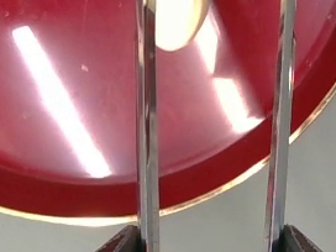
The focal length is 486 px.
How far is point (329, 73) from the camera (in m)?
0.210
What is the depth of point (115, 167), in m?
0.262
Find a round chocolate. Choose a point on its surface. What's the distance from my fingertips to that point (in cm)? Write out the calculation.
Where the fingertips would meet: pixel (210, 234), depth ≈ 14.9 cm
Round chocolate: pixel (179, 4), depth ≈ 21.0 cm
Forward = object depth − fingertip depth = 21.0 − 14.9 = 6.1 cm
Right of the fingertips ≈ -1.5 cm
Down from the fingertips ≈ -9.1 cm
Distance = √(forward² + right² + down²) = √(6.1² + (-1.5)² + (-9.1)²) = 11.1 cm
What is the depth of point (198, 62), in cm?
23.1
